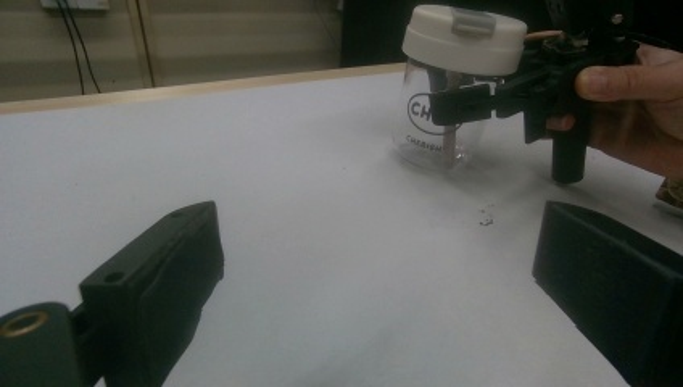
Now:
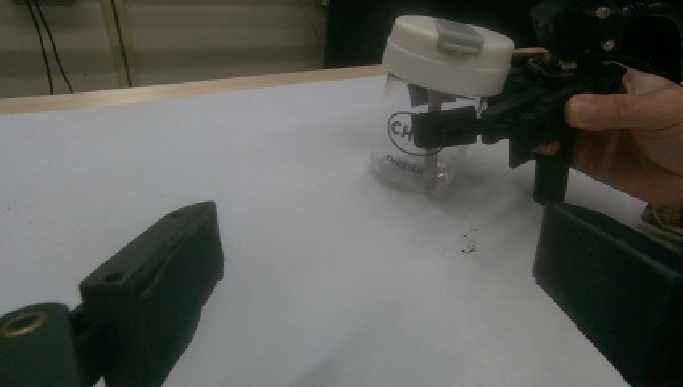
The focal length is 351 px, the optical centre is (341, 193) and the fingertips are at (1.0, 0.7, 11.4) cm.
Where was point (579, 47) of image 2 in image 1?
[590, 23]
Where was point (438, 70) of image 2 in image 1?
[454, 51]
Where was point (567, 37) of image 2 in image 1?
[578, 13]
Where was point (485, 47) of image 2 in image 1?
[497, 28]
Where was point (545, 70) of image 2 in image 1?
[558, 48]
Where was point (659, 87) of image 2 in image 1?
[673, 60]
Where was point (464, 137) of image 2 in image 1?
[479, 113]
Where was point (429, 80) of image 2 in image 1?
[446, 61]
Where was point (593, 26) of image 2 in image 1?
[603, 1]
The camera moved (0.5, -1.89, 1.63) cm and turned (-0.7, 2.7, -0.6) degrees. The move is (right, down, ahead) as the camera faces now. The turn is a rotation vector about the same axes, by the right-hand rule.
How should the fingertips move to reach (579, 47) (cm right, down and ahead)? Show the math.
In image 1: (590, 23)
Lens distortion: small, but there's too little parallax to triangulate reliably
Estimated depth ≈ 20.3 cm
Right of the camera ≈ 13.9 cm
Down from the camera ≈ -8.6 cm
Offset = (right, down, depth) - fingertips = (13.9, -8.6, 20.3) - (1.0, 0.7, 11.4) = (12.9, -9.3, 8.9) cm
Between the fingers? no
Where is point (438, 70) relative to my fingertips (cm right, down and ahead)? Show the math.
In image 1: (454, 51)
Lens distortion: small
With the camera's turn undone = (454, 51) rotated by (0.7, -2.7, 0.6) degrees = (438, 49)
Disparity in y = 49 - 70 = -21 px
Pixels from centre = 49 - 193 = -144 px
Depth = (focal length * move down - pixels from centre * move ahead) / disparity = (351 * (-1.89) - (-144) * 1.63) / (-21) = (-663.39 - (-234.72)) / (-21) = -428.67 / (-21) = 20.4 cm
Right of the camera = (x - centre x) * depth / focal length = (438 - 341) * 20.4 / 351 = 5.6 cm
Down from the camera = (y - centre y) * depth / focal length = (70 - 193) * 20.4 / 351 = -7.1 cm
Offset = (right, down, depth) - fingertips = (5.6, -7.1, 20.4) - (1.0, 0.7, 11.4) = (4.6, -7.8, 9.0) cm
Between the fingers? no
